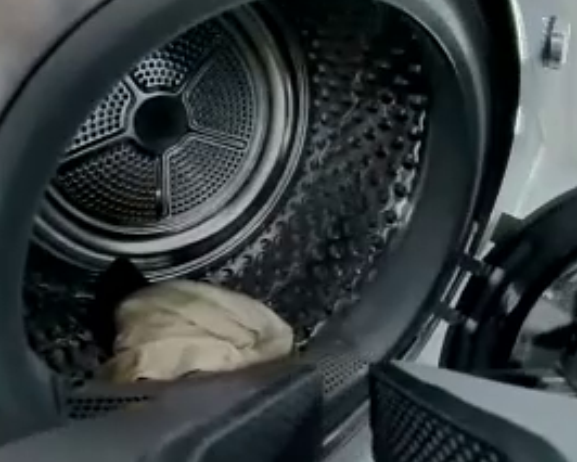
Of the spot at x=142, y=157 and the spot at x=493, y=315, the one farther from the camera is the spot at x=142, y=157.
The z-distance from the camera to the spot at x=280, y=98 is 64.0 cm.
Of the two, the spot at x=244, y=246 and the spot at x=202, y=135, the farther is the spot at x=244, y=246.
